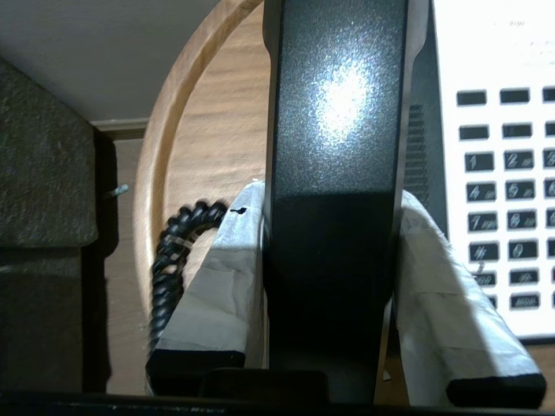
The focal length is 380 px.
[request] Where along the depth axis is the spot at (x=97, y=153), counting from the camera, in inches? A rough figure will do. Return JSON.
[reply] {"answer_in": 32}
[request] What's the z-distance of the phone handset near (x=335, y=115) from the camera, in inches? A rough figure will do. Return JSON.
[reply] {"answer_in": 4}
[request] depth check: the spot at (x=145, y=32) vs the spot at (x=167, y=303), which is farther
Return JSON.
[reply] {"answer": "spot at (x=145, y=32)"}
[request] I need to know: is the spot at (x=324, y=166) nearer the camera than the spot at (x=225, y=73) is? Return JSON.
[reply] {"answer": true}
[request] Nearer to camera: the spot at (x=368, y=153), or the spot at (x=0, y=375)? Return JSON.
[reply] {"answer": "spot at (x=368, y=153)"}
